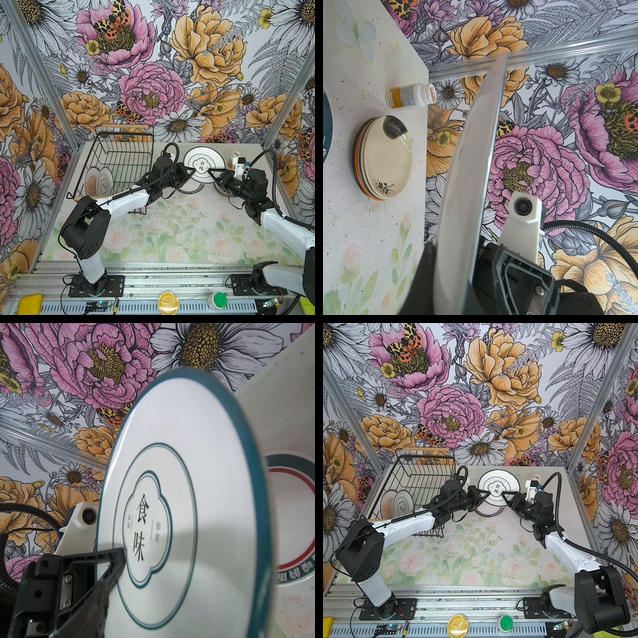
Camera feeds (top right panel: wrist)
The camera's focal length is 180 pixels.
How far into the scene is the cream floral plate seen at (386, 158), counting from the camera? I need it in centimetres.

32.4 centimetres.

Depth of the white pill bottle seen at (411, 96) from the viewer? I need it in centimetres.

35.4 centimetres.

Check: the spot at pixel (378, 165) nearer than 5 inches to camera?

No.

